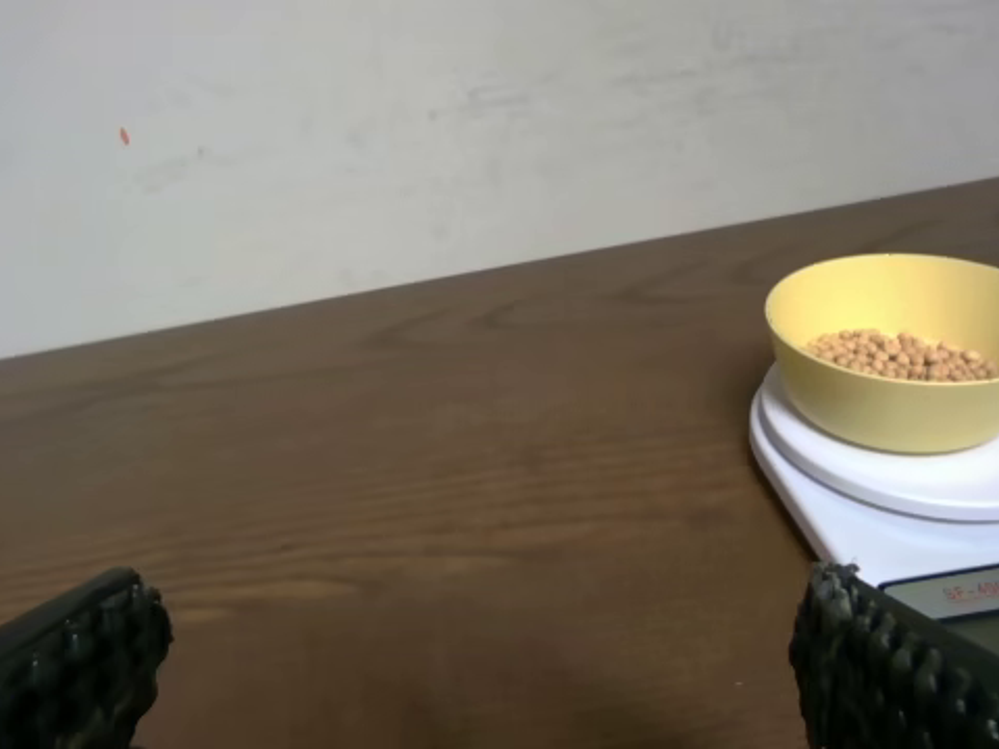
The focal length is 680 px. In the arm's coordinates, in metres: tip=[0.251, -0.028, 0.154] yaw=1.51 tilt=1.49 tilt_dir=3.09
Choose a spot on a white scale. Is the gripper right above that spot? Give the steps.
White scale: pixel (991, 531)
Spot straight below the gripper: below the picture
Error right in the picture ≈ 0.181 m
Error up in the picture ≈ 0.129 m
Picture right, in the arm's axes = (cos(yaw), sin(yaw)) = (cos(1.51), sin(1.51)) = (0.061, 0.998)
Picture up, in the arm's axes = (-sin(yaw), cos(yaw)) = (-0.998, 0.061)
Move = error right × picture right + error up × picture up = 0.181 × (0.061, 0.998) + 0.129 × (-0.998, 0.061) = (-0.118, 0.189) m
Goal = tip + move = (0.251, -0.028) + (-0.118, 0.189) = (0.133, 0.161) m
Length of the move = √((-0.118)² + 0.189²) = 0.223 m
Lined up (within 0.02 m)? 0.223 ≥ 0.02, so no
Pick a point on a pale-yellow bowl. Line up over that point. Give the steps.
Pale-yellow bowl: pixel (950, 300)
Spot straight below the gripper: below the picture
Error right in the picture ≈ 0.219 m
Error up in the picture ≈ 0.239 m
Picture right, in the arm's axes = (cos(yaw), sin(yaw)) = (cos(1.51), sin(1.51)) = (0.061, 0.998)
Picture up, in the arm's axes = (-sin(yaw), cos(yaw)) = (-0.998, 0.061)
Move = error right × picture right + error up × picture up = 0.219 × (0.061, 0.998) + 0.239 × (-0.998, 0.061) = (-0.225, 0.233) m
Goal = tip + move = (0.251, -0.028) + (-0.225, 0.233) = (0.026, 0.205) m
Length of the move = √((-0.225)² + 0.233²) = 0.324 m
Lined up to begin with (within 0.02 m)? 0.324 ≥ 0.02, so no
